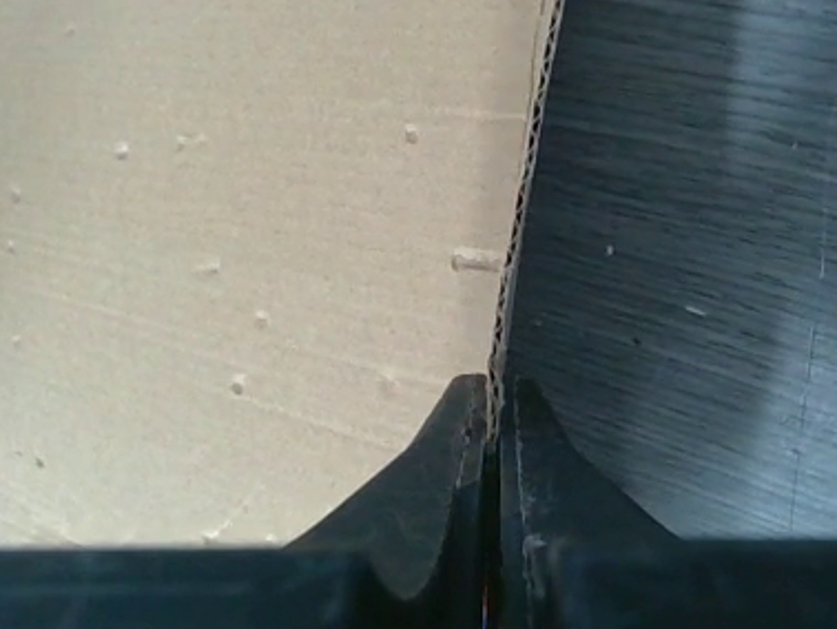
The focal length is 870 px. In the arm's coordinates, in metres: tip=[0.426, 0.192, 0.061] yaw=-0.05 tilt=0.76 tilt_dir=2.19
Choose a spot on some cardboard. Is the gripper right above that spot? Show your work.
Cardboard: pixel (215, 3)
Spot straight below the gripper: (601, 313)
Offset right in the picture ~ -0.094 m
Offset up in the picture ~ 0.064 m
Picture right, in the arm's axes = (cos(yaw), sin(yaw)) = (cos(-0.05), sin(-0.05)) = (0.999, -0.050)
Picture up, in the arm's axes = (-sin(yaw), cos(yaw)) = (0.050, 0.999)
Move = offset right * picture right + offset up * picture up = -0.094 * (0.999, -0.050) + 0.064 * (0.050, 0.999) = (-0.091, 0.069) m
Target = tip + move = (0.426, 0.192) + (-0.091, 0.069) = (0.335, 0.261) m
Distance to move = sqrt((-0.091)**2 + 0.069**2) = 0.114 m
Lined up (within 0.02 m)? 0.114 >= 0.02, so no
